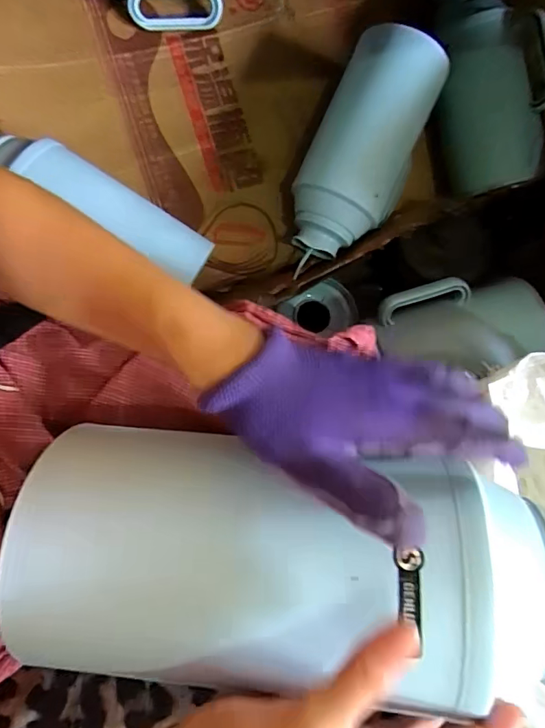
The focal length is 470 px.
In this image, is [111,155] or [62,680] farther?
[111,155]

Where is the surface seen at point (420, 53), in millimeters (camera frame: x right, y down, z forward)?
(210, -442, 650)

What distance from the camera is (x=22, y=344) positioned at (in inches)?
15.86

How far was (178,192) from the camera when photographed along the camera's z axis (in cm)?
78.4

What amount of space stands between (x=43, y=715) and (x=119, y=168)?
714mm

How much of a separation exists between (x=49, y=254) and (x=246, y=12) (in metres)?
0.739

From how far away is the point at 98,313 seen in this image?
0.949ft

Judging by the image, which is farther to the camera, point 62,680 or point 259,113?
point 259,113

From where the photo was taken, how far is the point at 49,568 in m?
0.269

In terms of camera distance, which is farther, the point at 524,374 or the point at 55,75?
the point at 55,75

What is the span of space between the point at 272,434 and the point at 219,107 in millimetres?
726

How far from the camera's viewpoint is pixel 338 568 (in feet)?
0.835

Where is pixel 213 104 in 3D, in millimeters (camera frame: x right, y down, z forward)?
(-101, -443, 785)

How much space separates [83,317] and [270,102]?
66.6 cm

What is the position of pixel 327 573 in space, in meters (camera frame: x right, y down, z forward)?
(0.029, 0.109, 0.255)

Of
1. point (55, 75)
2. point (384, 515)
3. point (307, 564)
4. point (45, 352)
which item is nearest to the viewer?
point (384, 515)

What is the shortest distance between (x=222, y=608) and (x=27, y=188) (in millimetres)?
286

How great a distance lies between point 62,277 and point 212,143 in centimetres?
59.3

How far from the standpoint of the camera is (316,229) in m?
0.721

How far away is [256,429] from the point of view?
9.54 inches

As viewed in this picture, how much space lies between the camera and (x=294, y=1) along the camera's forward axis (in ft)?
2.688

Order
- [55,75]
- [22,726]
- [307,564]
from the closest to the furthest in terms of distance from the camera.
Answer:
[307,564] < [22,726] < [55,75]

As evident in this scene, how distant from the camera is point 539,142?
73.5 cm
